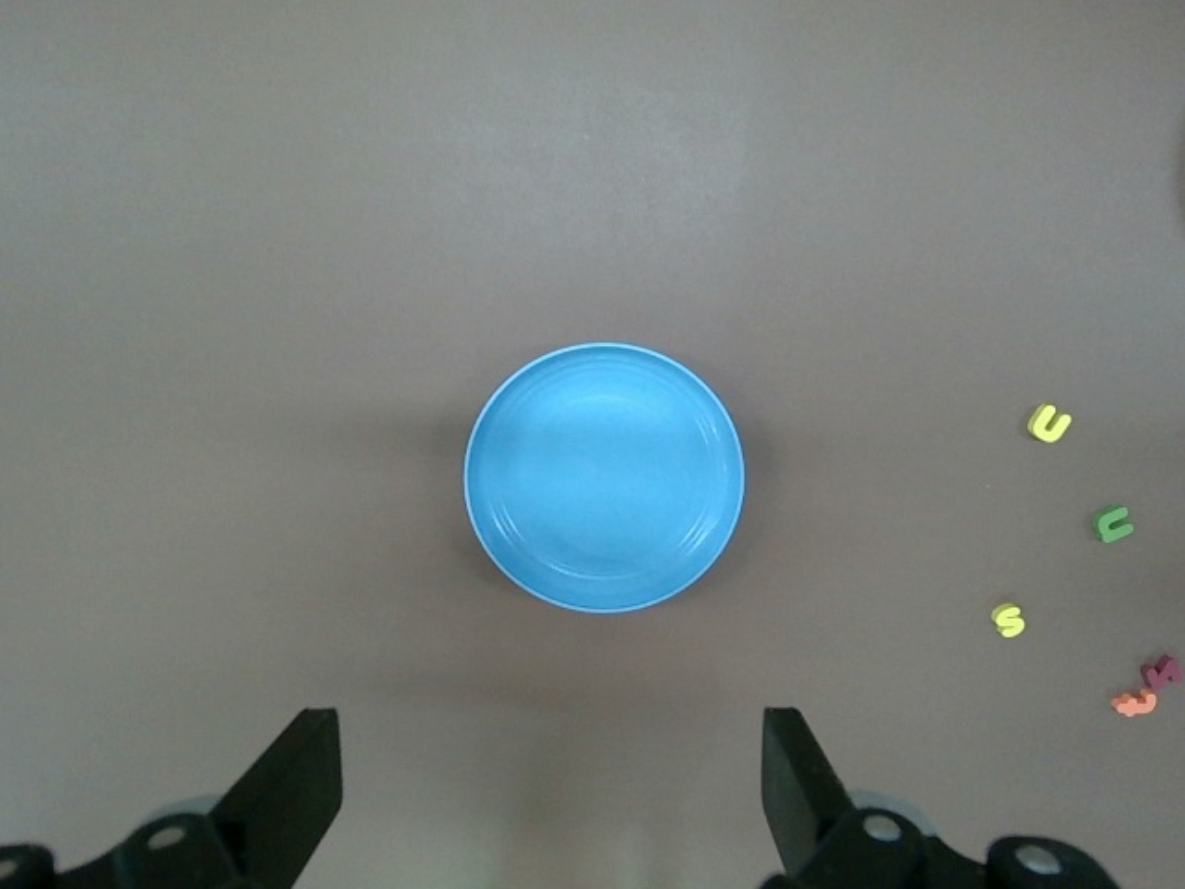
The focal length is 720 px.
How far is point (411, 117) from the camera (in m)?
0.470
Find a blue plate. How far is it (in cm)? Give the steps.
Position in the image: (602, 462)
Edges: (465, 477), (743, 477)
Span in the image = 743 - 465 = 278 px
Real span ~ 19.5 cm
Depth = focal length * real span / span in the image = 720 * 19.5 / 278 = 50.5 cm
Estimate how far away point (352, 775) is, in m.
0.586
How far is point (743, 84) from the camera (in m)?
0.467
